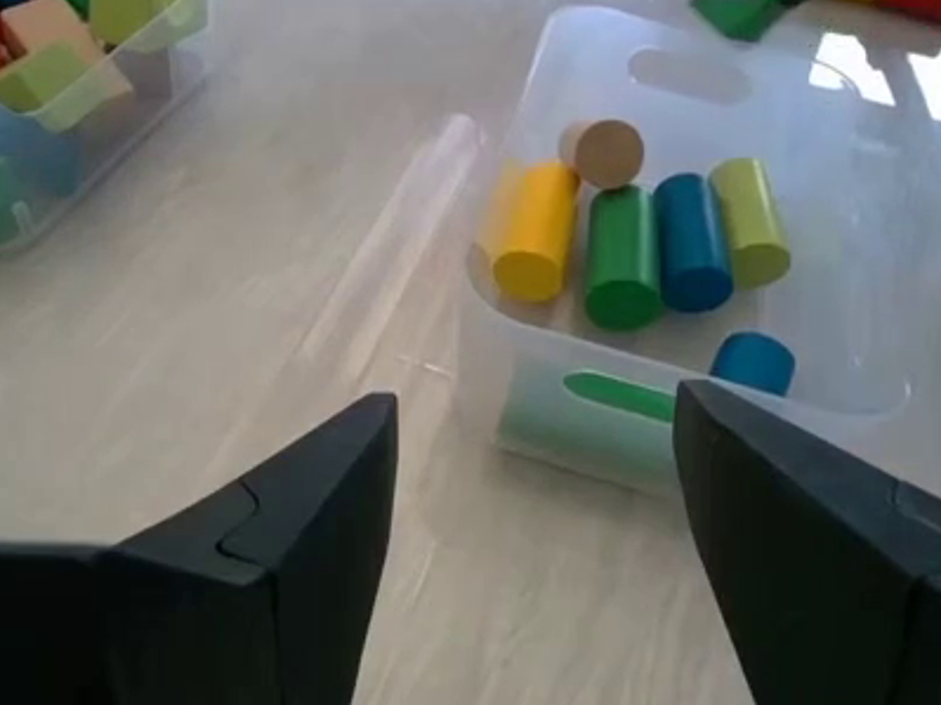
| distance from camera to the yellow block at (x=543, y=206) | 0.326 m |
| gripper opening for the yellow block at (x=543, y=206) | 0.029 m |
